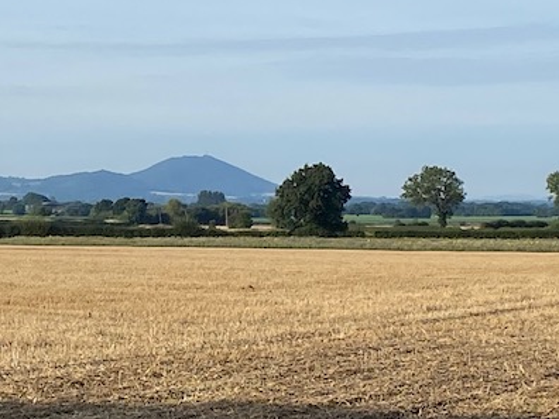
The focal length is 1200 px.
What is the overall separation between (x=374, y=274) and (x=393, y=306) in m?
15.4

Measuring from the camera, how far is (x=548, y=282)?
115 ft

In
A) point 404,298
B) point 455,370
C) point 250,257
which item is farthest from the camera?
point 250,257

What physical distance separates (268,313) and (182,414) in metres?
11.9

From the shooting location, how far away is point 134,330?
753 inches

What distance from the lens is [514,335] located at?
18860 mm

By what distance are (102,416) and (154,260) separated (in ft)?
136

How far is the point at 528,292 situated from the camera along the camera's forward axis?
97.4ft

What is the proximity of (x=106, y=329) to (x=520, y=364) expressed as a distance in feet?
23.8

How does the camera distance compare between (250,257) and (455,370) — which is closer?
(455,370)

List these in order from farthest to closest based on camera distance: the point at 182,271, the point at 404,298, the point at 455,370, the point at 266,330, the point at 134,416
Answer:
the point at 182,271 → the point at 404,298 → the point at 266,330 → the point at 455,370 → the point at 134,416

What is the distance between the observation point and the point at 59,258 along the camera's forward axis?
172ft

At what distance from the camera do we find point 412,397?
39.5ft

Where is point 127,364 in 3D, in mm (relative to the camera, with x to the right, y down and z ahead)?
(-1808, 1851, 14239)

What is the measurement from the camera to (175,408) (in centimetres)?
1106

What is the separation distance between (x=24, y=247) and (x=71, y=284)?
39.9m

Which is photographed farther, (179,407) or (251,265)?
(251,265)

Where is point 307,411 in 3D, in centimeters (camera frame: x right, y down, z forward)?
(25, 185, 1101)

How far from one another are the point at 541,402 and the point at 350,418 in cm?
228

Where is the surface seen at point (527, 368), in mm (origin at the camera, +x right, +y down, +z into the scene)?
(2936, 1896, 14441)

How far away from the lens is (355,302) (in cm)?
2590

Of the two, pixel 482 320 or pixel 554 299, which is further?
pixel 554 299

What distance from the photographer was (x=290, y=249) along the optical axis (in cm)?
7569
